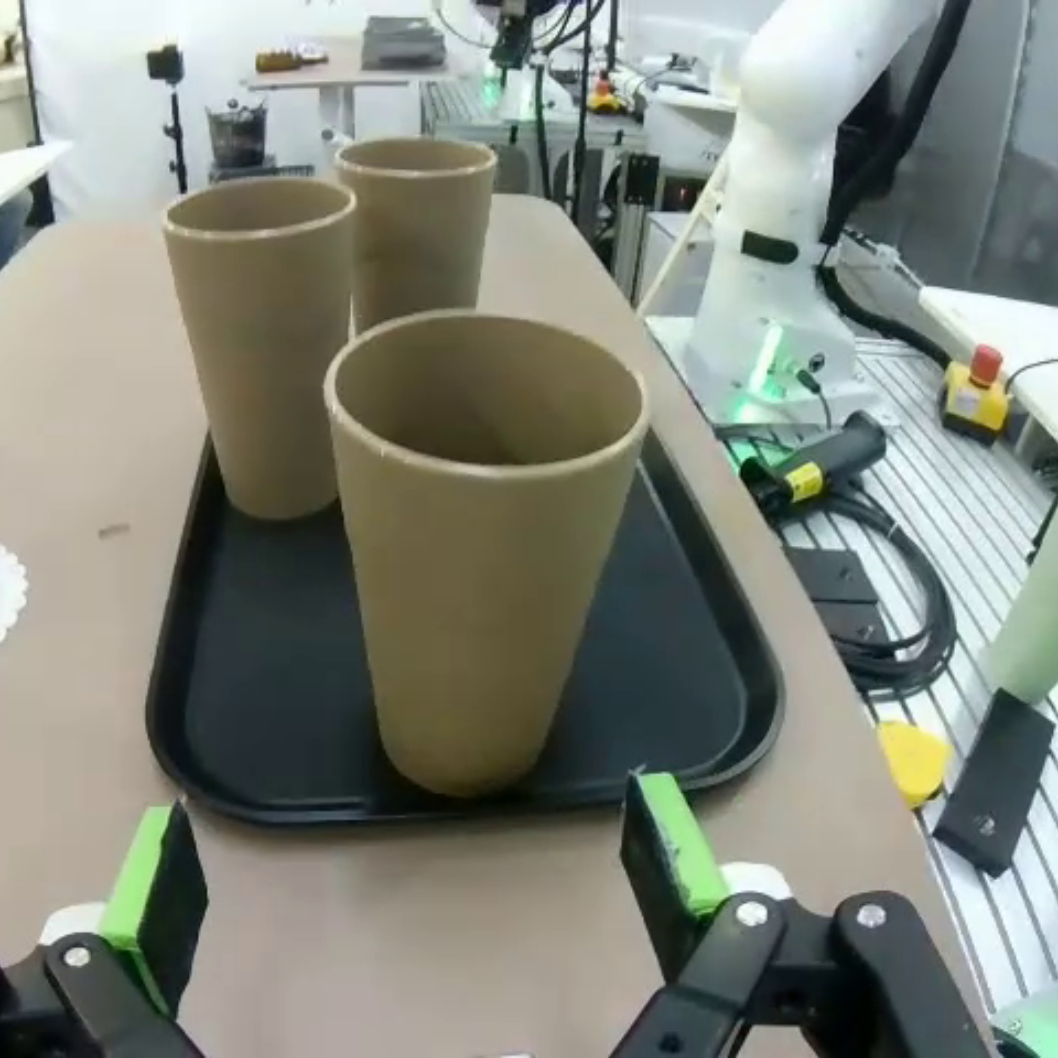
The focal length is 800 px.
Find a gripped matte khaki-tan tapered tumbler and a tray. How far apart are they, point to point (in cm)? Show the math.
Gripped matte khaki-tan tapered tumbler: at (488, 430), depth: about 25.8 cm
Tray: at (263, 728), depth: about 31.1 cm
Offset in the image plane: about 14.1 cm
Depth offset = 31.1 - 25.8 = 5.3 cm
Total distance = sqrt(offset in the image plane^2 + depth offset^2) = sqrt(14.1^2 + 5.3^2) = 15.1 cm
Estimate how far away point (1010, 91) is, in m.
2.27
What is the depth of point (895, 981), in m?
0.08
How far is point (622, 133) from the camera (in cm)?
199.6
